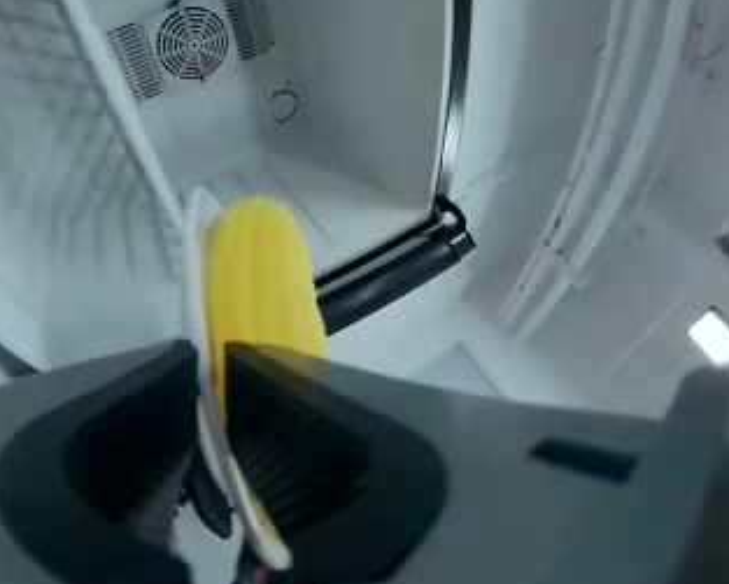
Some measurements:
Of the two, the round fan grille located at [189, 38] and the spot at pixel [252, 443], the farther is the round fan grille located at [189, 38].
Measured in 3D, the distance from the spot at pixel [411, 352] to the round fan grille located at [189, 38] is 294.5 cm.
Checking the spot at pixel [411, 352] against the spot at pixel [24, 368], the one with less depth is the spot at pixel [24, 368].
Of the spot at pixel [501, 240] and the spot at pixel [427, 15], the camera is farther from the spot at pixel [501, 240].
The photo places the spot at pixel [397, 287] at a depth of 36.6 cm.
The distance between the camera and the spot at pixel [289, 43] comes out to 33.1 cm.
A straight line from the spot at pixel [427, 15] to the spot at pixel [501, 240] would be 263.7 cm long.
